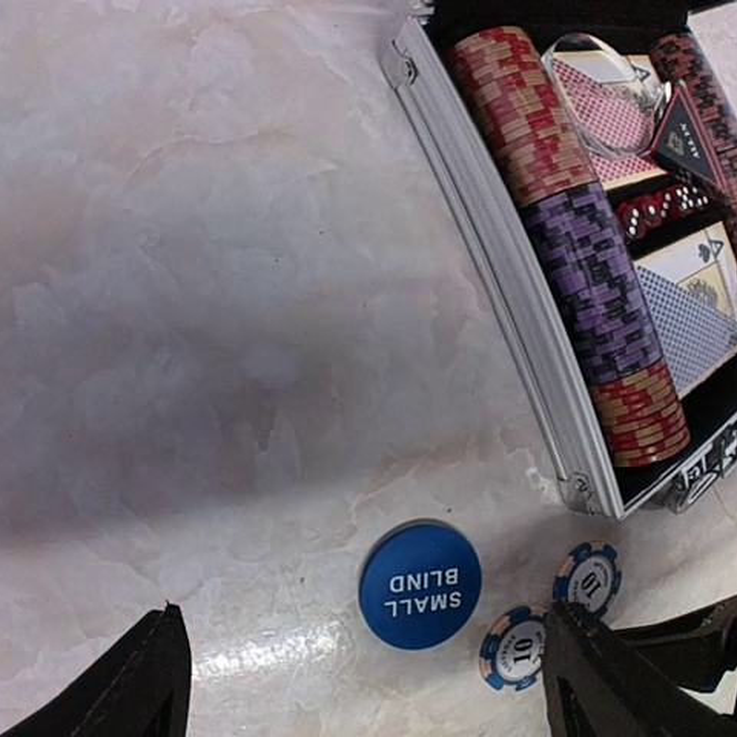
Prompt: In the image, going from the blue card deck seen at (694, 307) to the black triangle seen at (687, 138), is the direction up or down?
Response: Up

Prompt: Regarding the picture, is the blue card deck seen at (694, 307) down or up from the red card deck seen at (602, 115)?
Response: Down

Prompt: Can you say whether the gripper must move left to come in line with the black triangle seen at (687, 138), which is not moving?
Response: No

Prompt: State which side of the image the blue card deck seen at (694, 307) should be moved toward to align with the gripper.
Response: Left

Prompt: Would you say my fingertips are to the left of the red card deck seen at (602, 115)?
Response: Yes

